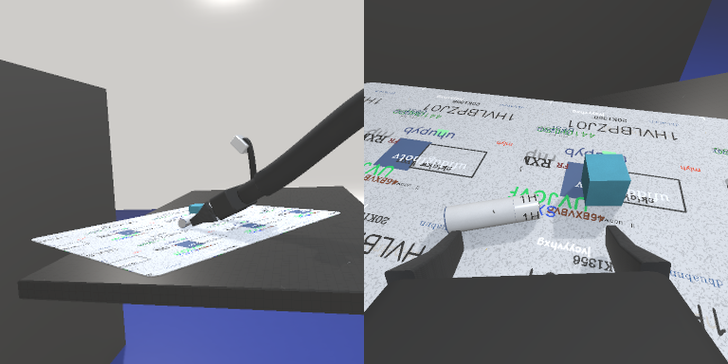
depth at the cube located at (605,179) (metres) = 0.187
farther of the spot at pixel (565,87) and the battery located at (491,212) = spot at pixel (565,87)
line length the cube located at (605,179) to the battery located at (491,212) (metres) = 0.089
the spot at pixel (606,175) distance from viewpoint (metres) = 0.189
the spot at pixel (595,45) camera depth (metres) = 0.653
